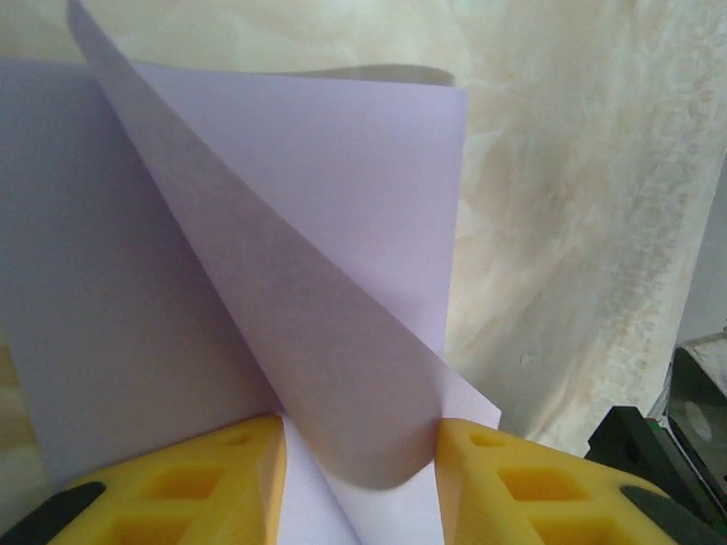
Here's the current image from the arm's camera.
Q1. Range to the surface at (610, 70)?
a) 2 in
b) 7 in
c) 4 in
d) 1 in
A1. b)

Q2. From the camera, how far is the surface at (692, 103)?
a) 12 in
b) 7 in
A2. a)

Q3. Find the distance between the surface at (616, 360) and the camera.
a) 13 in
b) 76 in
c) 23 in
d) 42 in
A3. a)

Q4. Which is at less depth: the surface at (384, 139) or the surface at (469, 496)?
a) the surface at (469, 496)
b) the surface at (384, 139)
A4. a)

Q5. what is distance of the surface at (567, 374) to the camera
a) 5 in
b) 9 in
c) 27 in
d) 16 in
A5. b)

Q6. Work out how far the surface at (567, 374) is from the surface at (469, 496).
a) 8 in
b) 14 in
A6. a)

Q7. Tell me the distance between the surface at (384, 139) and the surface at (692, 103).
a) 21 in
b) 12 in
A7. b)

